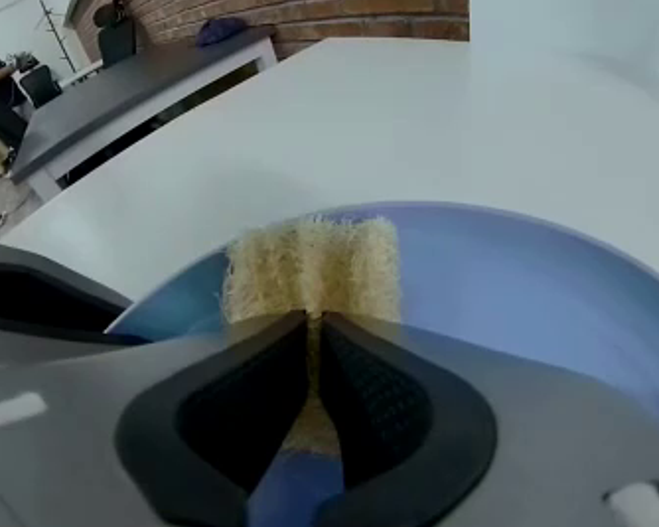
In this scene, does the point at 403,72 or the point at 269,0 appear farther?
the point at 269,0

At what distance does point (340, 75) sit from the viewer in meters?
0.31

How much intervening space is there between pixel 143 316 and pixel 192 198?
13.5cm

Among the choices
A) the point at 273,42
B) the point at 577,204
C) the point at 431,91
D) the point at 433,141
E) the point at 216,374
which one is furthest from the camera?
the point at 273,42

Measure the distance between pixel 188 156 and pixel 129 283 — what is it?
0.15 meters

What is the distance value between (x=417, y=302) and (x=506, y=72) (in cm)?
28.0

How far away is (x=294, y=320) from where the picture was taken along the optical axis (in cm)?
11.6

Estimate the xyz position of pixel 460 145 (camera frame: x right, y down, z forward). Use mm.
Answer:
(100, -83, 200)

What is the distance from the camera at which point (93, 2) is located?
1.39 m

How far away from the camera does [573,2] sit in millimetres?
183

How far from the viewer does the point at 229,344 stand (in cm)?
9.0

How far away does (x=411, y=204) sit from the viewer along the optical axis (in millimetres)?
130

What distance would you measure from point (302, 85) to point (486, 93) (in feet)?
0.70

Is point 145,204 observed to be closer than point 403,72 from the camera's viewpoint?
Yes

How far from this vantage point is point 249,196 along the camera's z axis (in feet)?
0.71

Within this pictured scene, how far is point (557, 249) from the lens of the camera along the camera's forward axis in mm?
106

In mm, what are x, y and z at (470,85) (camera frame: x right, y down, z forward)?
(144, -164, 240)

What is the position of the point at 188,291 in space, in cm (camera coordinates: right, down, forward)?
(-6.5, 1.5, 13.5)

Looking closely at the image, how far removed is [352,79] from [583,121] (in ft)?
0.80

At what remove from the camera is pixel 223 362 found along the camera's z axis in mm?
79

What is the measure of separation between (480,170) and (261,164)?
0.563ft

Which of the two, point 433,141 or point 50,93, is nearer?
point 433,141

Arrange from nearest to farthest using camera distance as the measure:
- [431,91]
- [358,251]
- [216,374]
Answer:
[216,374] < [358,251] < [431,91]
